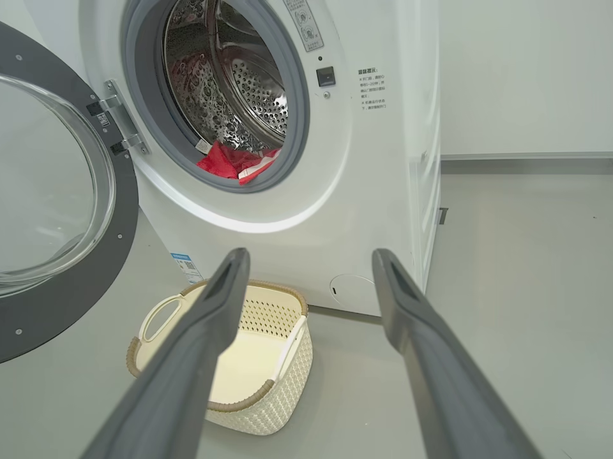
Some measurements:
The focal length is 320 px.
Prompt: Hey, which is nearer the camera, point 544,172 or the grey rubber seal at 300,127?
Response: From the camera's viewpoint, the closer of point 544,172 and the grey rubber seal at 300,127 is the grey rubber seal at 300,127.

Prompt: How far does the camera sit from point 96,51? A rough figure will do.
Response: In camera coordinates, point 96,51 has a depth of 45 centimetres.

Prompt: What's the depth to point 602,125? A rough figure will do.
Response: The z-distance from the camera to point 602,125 is 72 centimetres.

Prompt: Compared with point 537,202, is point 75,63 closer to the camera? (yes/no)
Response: Yes.

